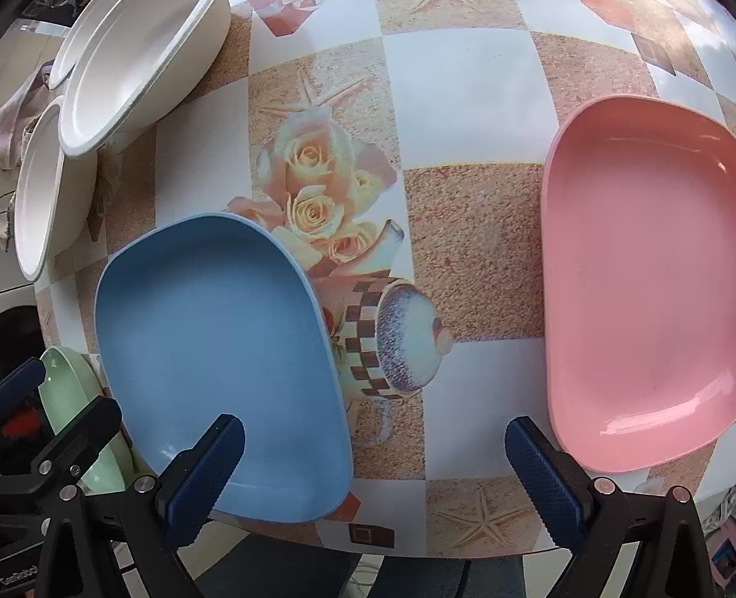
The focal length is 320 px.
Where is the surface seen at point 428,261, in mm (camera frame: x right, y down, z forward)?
(26, -16, 132)

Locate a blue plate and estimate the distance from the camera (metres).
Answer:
[216,346], 0.164 metres

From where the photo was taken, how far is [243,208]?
5.82 inches

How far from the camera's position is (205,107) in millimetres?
140

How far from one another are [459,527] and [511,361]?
12.0 cm

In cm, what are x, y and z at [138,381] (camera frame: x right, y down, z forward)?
(-16.9, 5.6, 18.0)

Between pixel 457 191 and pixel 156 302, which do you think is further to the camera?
pixel 156 302

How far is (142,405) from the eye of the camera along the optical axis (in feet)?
0.59

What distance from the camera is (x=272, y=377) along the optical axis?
0.16 meters

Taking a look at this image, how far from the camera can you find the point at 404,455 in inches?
6.07

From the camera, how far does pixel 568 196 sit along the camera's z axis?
0.10 metres

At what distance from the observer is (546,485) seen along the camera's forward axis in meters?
0.07

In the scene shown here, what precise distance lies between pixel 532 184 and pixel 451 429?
123mm

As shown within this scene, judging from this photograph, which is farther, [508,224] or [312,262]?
[312,262]

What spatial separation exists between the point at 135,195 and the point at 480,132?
0.21 meters

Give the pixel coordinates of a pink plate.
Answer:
(650, 283)

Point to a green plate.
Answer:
(71, 401)

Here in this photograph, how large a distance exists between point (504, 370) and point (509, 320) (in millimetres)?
24

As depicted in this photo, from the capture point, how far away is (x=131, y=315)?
0.560 ft
